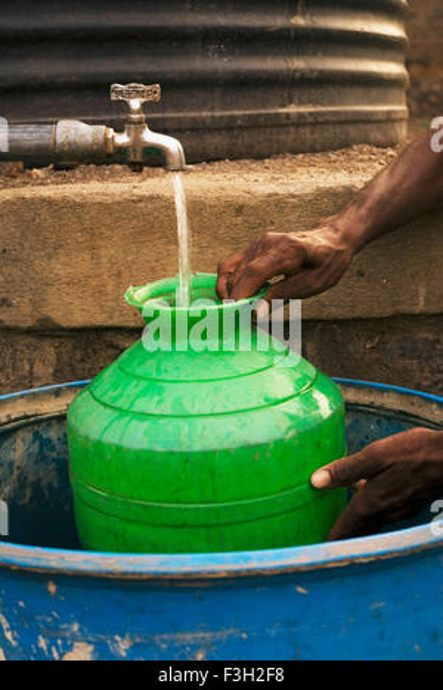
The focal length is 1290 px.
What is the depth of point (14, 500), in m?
1.583
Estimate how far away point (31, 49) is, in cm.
180.9
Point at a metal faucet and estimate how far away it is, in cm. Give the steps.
Position in the image: (141, 129)
Endpoints: (120, 84), (167, 168)
Span in the image = sqrt((167 - 120)^2 + (168 - 84)^2) = 96 px
Real span ≈ 10.9 cm
Distance from the camera = focal length * real span / span in the image = 1290 * 10.9 / 96 = 146.5 cm
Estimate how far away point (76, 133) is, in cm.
143.0
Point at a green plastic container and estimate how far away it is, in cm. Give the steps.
Position in the image: (204, 437)
Endpoints: (71, 443), (343, 434)
Span in the image = sqrt((343 - 71)^2 + (443 - 434)^2) = 272 px
Real span ≈ 27.8 cm
Distance from the camera = focal length * real span / span in the image = 1290 * 27.8 / 272 = 131.8 cm
